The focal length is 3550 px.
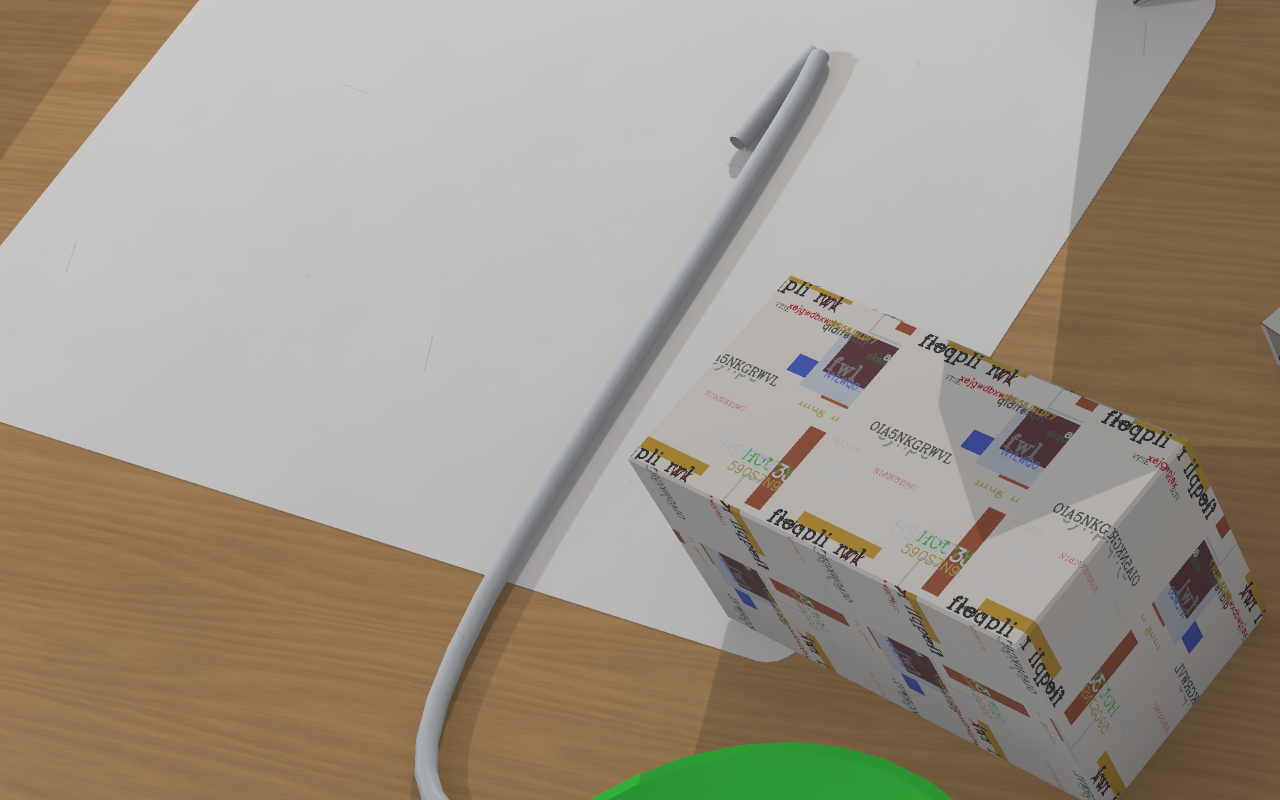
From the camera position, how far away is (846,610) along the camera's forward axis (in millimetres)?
857

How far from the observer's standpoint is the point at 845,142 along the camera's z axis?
103.1cm

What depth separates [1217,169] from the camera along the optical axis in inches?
37.96

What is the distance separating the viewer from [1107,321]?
3.098 ft

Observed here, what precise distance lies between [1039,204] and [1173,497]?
0.598 ft

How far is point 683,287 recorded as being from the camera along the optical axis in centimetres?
101.3

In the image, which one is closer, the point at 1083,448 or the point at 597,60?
the point at 1083,448

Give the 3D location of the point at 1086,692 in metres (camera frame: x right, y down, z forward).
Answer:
(0.103, 0.067, 0.819)

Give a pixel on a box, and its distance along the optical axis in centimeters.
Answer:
(955, 535), 82.4 centimeters

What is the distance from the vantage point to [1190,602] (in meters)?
0.836

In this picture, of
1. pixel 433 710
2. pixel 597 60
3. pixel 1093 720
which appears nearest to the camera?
pixel 1093 720

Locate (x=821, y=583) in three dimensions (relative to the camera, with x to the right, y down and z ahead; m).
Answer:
(0.044, 0.044, 0.855)

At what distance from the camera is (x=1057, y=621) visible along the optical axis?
803mm

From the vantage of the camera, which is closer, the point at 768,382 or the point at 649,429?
the point at 768,382

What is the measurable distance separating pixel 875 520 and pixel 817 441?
1.29 inches

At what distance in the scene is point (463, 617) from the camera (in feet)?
3.153

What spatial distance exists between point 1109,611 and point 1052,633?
2.0cm

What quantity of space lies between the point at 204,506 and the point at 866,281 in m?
0.208
